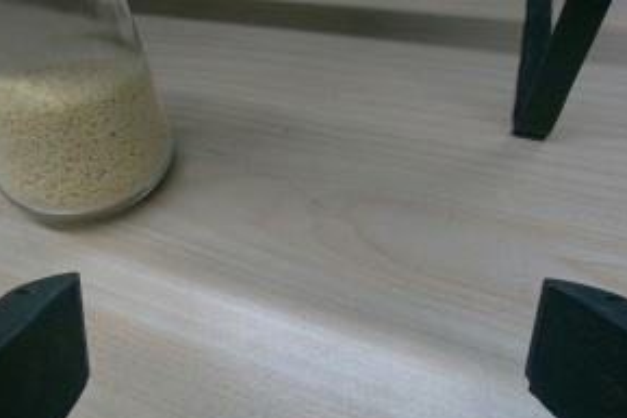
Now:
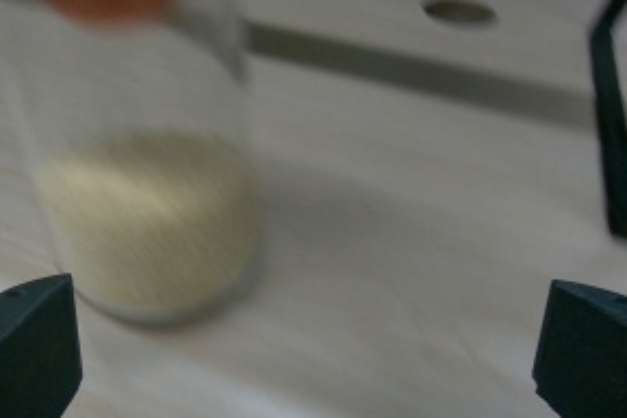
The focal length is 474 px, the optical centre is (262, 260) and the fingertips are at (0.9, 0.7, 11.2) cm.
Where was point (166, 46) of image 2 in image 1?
out of view
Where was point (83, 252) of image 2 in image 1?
[5, 158]
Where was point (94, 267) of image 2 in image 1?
[15, 170]
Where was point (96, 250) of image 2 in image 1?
[17, 156]
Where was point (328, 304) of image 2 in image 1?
[237, 204]
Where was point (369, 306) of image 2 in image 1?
[274, 203]
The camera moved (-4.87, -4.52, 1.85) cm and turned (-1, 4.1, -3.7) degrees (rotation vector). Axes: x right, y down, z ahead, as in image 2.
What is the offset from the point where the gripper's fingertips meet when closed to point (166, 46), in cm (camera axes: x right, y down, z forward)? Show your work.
Same point in image 1: out of view, so can't triangulate
Estimated depth: about 14.3 cm
Right of the camera = (x - centre x) * depth / focal length = (166 - 262) * 14.3 / 474 = -2.9 cm
Down from the camera = (y - centre y) * depth / focal length = (46 - 260) * 14.3 / 474 = -6.5 cm
From the fingertips = (right, down, depth) - fingertips = (-2.9, -6.5, 14.3) - (0.9, 0.7, 11.2) = (-3.8, -7.2, 3.1) cm
Between the fingers? no
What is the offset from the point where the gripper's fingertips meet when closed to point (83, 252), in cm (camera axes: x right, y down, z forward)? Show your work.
Same point in image 1: (5, 158)
Lens distortion: small
With the camera's turn undone = (5, 158) rotated by (1, -4.1, 3.7) degrees = (-34, 126)
Shift in y = 126 - 252 = -126 px
Pixels from centre = 126 - 260 = -134 px
Depth = (focal length * move down - pixels from centre * move ahead) / shift = (474 * (-4.52) - (-134) * 1.85) / (-126) = (-2142.48 - (-247.9)) / (-126) = -1894.58 / (-126) = 15.0 cm
Right of the camera = (x - centre x) * depth / focal length = (83 - 262) * 15.0 / 474 = -5.7 cm
Down from the camera = (y - centre y) * depth / focal length = (252 - 260) * 15.0 / 474 = -0.3 cm
From the fingertips = (right, down, depth) - fingertips = (-5.7, -0.3, 15.0) - (0.9, 0.7, 11.2) = (-6.6, -1.0, 3.8) cm
Between the fingers? no
